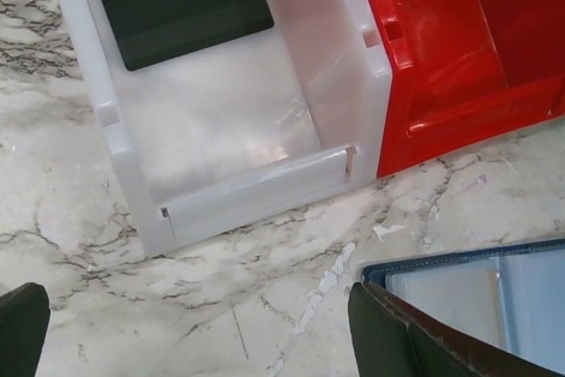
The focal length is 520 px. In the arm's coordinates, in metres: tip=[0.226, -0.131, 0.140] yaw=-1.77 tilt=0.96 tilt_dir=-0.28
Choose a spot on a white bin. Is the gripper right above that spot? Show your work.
White bin: pixel (244, 124)
Spot straight below the gripper: (179, 284)
Offset right in the image ≈ 0.034 m
Offset up in the image ≈ 0.086 m
Image right, in the arm's axes = (cos(yaw), sin(yaw)) = (cos(-1.77), sin(-1.77)) = (-0.198, -0.980)
Image up, in the arm's axes = (-sin(yaw), cos(yaw)) = (0.980, -0.198)
Move = offset right × image right + offset up × image up = 0.034 × (-0.198, -0.980) + 0.086 × (0.980, -0.198) = (0.078, -0.050) m
Target = tip + move = (0.226, -0.131) + (0.078, -0.050) = (0.304, -0.181) m
Distance to move = √(0.078² + (-0.050)²) = 0.093 m
Lined up (within 0.02 m)? 0.093 ≥ 0.02, so no
